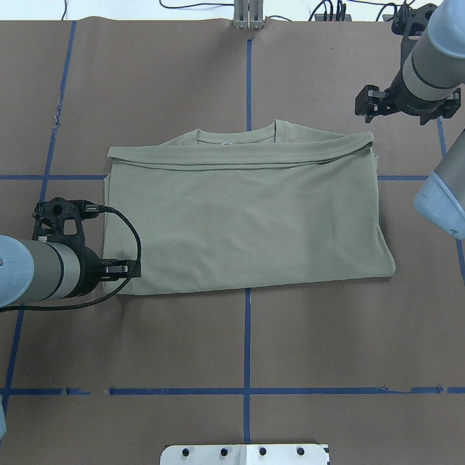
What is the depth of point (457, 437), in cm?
73.5
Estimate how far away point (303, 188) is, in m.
0.879
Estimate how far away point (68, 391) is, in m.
0.756
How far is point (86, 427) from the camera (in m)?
0.735
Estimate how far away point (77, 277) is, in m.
0.587
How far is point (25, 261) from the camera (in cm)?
48.7
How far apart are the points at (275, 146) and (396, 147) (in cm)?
25.1
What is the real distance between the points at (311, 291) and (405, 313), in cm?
17.2
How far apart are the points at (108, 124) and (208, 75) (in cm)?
23.9
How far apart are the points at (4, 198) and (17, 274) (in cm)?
48.9
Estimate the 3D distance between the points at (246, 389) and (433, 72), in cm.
55.5
